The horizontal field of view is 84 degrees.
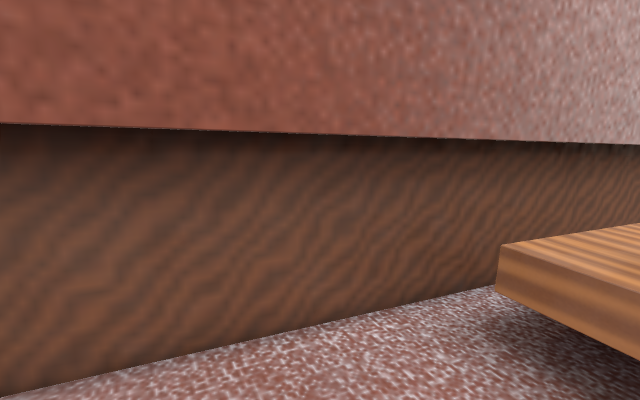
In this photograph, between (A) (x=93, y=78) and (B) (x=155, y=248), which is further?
(B) (x=155, y=248)

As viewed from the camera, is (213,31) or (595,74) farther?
(595,74)

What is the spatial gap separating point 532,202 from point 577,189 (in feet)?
0.47

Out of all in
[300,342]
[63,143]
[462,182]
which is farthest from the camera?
[462,182]

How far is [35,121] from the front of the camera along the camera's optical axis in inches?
11.32

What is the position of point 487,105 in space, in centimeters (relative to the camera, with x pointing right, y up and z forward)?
(23.9, 13.5, 50.8)

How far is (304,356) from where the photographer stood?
0.44 m

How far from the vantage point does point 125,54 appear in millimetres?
306

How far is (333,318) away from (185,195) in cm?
27.7

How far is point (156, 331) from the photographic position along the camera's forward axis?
41.2cm

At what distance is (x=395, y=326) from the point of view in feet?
1.69

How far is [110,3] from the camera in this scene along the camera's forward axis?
0.29m

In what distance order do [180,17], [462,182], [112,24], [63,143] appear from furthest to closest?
[462,182] → [63,143] → [180,17] → [112,24]

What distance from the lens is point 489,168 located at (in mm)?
608

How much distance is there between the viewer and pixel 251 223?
0.44 metres

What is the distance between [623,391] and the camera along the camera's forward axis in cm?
40.0

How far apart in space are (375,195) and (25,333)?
430 millimetres

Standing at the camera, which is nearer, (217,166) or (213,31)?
(213,31)

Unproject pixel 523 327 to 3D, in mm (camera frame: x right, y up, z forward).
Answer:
(301, -189, 526)

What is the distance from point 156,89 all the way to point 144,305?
0.24 meters

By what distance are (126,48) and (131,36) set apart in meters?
0.01

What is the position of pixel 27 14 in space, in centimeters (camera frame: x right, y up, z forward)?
(-22.4, 14.2, 27.3)

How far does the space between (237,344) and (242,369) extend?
0.165 ft
